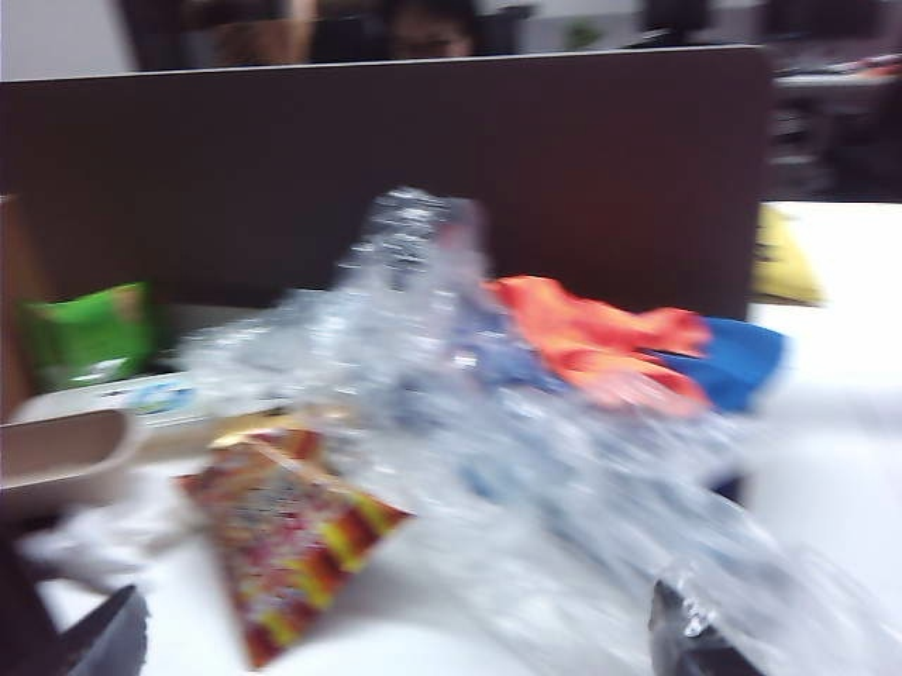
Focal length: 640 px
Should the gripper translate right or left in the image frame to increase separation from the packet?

Right

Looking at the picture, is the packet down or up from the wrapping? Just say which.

Down

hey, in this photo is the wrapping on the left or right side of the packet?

Right

